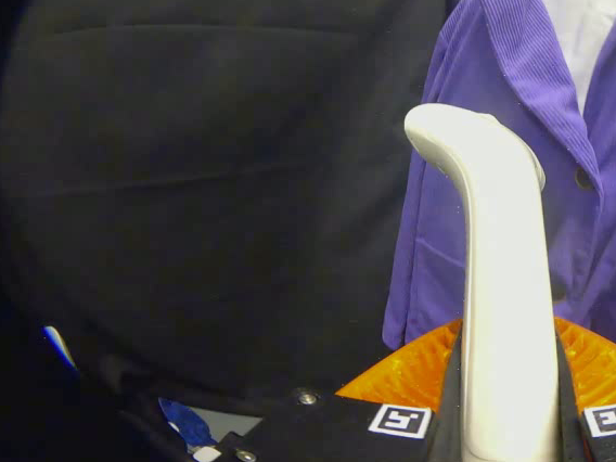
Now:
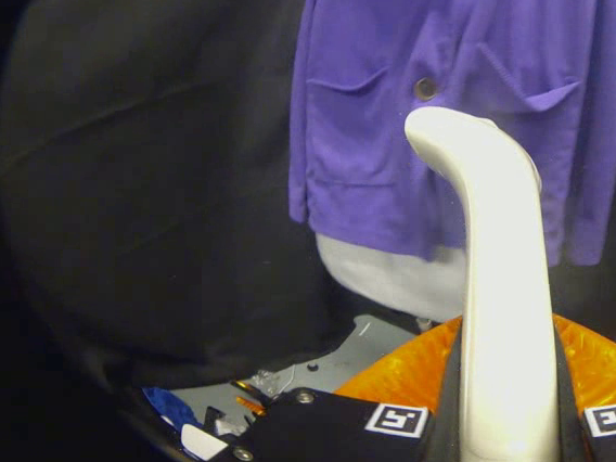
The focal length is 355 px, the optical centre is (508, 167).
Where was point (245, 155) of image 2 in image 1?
[326, 241]
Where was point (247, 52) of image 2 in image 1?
[338, 138]
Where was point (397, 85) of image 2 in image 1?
hidden
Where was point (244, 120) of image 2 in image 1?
[329, 207]
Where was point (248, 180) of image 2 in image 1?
[326, 264]
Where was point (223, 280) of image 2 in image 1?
[283, 348]
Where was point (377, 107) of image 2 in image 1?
hidden
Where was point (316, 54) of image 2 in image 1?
[425, 214]
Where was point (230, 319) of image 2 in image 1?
[281, 380]
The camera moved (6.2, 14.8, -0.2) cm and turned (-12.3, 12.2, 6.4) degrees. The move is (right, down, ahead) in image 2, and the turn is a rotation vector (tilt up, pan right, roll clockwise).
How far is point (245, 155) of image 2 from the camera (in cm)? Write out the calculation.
Match in image 1: (326, 241)
Lens distortion: too large to triangulate
Depth ≈ 74.7 cm
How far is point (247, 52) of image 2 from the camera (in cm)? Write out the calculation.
Match in image 1: (338, 138)
Lens distortion: too large to triangulate
Depth ≈ 68.3 cm
